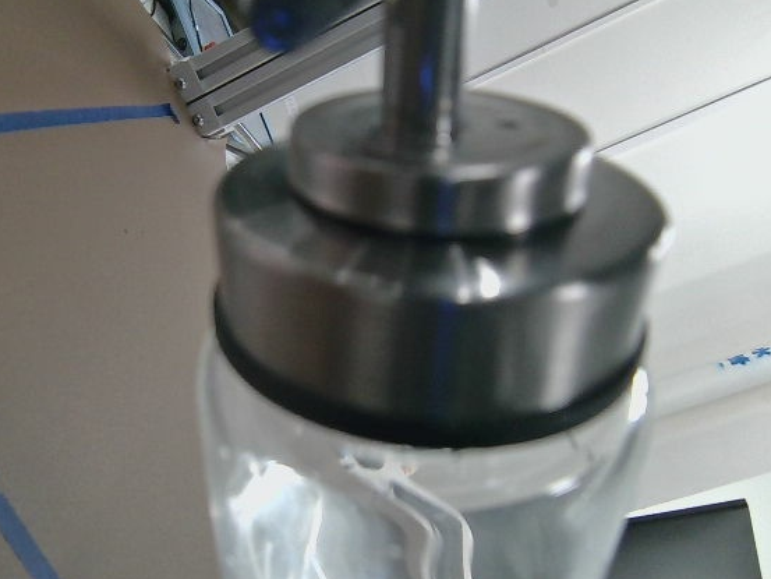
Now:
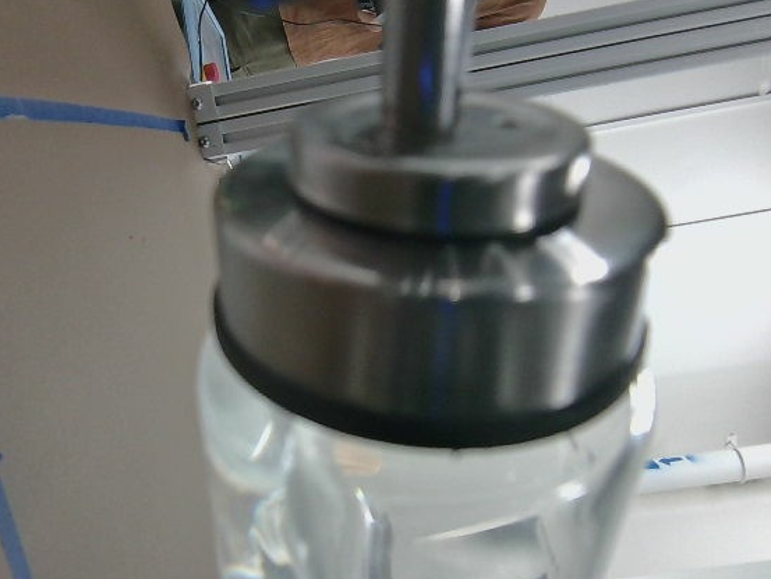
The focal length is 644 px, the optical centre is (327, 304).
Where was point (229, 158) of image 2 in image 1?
[227, 130]
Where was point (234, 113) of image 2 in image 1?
[220, 82]
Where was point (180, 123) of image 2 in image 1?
[165, 107]
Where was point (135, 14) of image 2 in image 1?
[88, 9]
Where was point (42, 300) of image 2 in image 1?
[22, 312]
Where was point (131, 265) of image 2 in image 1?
[131, 259]
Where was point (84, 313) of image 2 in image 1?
[79, 315]
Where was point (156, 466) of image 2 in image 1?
[201, 451]
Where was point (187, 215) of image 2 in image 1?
[194, 197]
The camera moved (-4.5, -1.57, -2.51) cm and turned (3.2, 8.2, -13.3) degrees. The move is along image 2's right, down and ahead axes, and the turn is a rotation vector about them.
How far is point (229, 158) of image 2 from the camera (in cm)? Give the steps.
Match in image 1: (227, 130)
Lens distortion: small
With the camera's turn undone = (227, 130) rotated by (-3.2, -8.2, 13.3) degrees = (173, 134)
Disparity in x = 173 - 229 = -56 px
Pixels from centre = 173 - 327 = -154 px
Depth = (focal length × move right - pixels from centre × move ahead) / disparity = (644 × (-4.5) - (-154) × (-2.51)) / (-56) = (-2898 - 386.54) / (-56) = -3284.54 / (-56) = 58.7 cm
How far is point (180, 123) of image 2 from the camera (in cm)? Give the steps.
Match in image 1: (165, 107)
Lens distortion: small
With the camera's turn undone = (165, 107) rotated by (-3.2, -8.2, 13.3) degrees = (115, 95)
Disparity in x = 115 - 180 = -65 px
Pixels from centre = 115 - 327 = -212 px
Depth = (focal length × move right - pixels from centre × move ahead) / disparity = (644 × (-4.5) - (-212) × (-2.51)) / (-65) = (-2898 - 532.12) / (-65) = -3430.12 / (-65) = 52.8 cm
